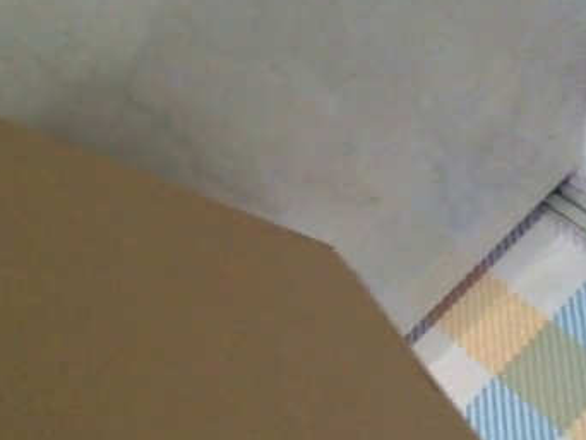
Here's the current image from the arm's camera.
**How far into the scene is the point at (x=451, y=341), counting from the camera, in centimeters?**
~74.1 cm

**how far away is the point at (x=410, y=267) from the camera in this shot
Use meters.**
~0.583 m

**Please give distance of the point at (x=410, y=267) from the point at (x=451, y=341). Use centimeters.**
~19.8 cm

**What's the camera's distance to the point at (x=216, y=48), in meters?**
~0.303 m

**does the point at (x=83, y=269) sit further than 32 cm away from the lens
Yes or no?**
no

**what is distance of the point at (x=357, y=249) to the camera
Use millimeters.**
~500 mm

